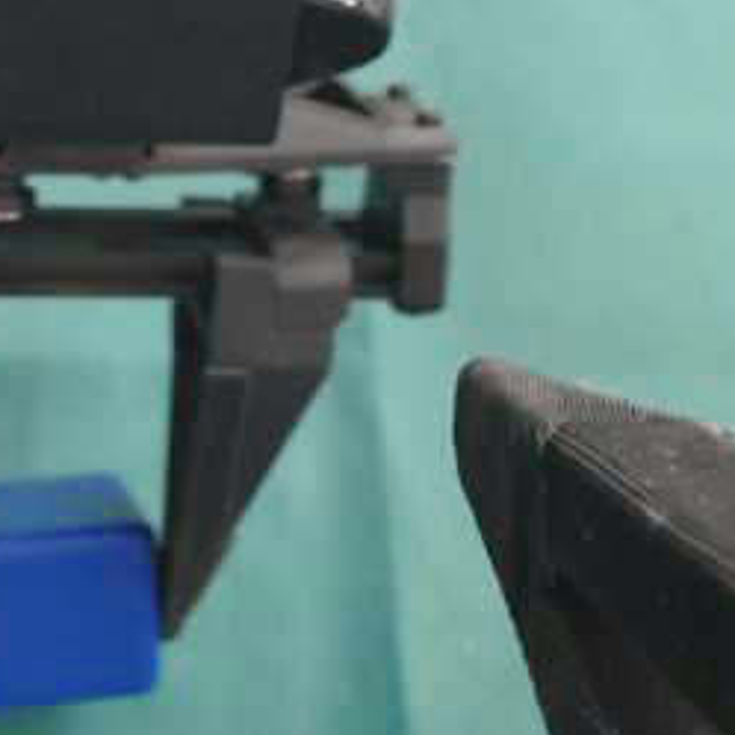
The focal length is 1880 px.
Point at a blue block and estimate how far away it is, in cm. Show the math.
Position in the image: (54, 550)
Opposite edges: (52, 478), (64, 702)
Apparent size = √((64 − 52)² + (702 − 478)²) = 224 px
True size ≈ 4.6 cm
Depth = focal length × true size / apparent size = 1880 × 4.6 / 224 = 38.6 cm
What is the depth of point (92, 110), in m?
0.26
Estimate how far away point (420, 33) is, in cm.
54.3
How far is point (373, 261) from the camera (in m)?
0.33
